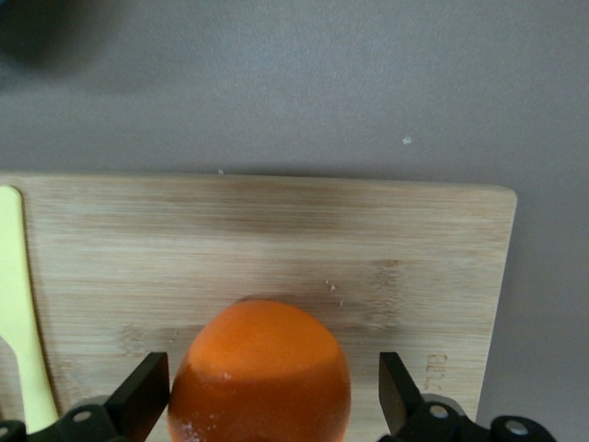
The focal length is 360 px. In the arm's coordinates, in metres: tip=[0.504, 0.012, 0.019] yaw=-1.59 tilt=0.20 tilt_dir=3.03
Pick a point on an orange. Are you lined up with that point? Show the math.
Orange: pixel (262, 377)
Spot straight below the gripper: (278, 331)
Offset right in the picture ≈ 0.000 m
Offset up in the picture ≈ 0.020 m (as if seen from straight overhead; perspective puts the point's pixel below the landing spot)
Picture right, in the arm's axes = (cos(yaw), sin(yaw)) = (cos(-1.59), sin(-1.59)) = (-0.019, -1.000)
Picture up, in the arm's axes = (-sin(yaw), cos(yaw)) = (1.000, -0.019)
Move = offset right * picture right + offset up * picture up = 0.000 * (-0.019, -1.000) + 0.020 * (1.000, -0.019) = (0.020, 0.000) m
Target = tip + move = (0.504, 0.012) + (0.020, 0.000) = (0.524, 0.012) m
Length of the move = sqrt(0.020^2 + 0.000^2) = 0.02000 m
Lined up (within 0.02 m)? 0.02000 >= 0.02, so no
